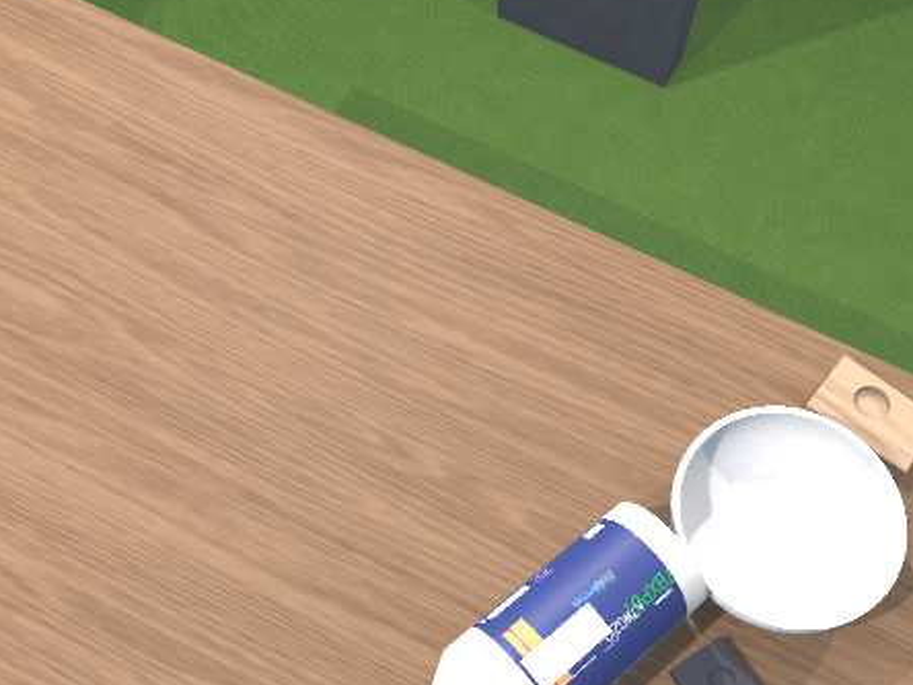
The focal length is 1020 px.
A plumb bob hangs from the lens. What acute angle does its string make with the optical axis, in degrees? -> 30
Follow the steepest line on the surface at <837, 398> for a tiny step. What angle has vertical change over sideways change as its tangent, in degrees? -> 0
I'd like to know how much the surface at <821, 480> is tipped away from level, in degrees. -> 33
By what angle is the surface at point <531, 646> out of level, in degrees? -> 4
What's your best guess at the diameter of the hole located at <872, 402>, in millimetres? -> 24
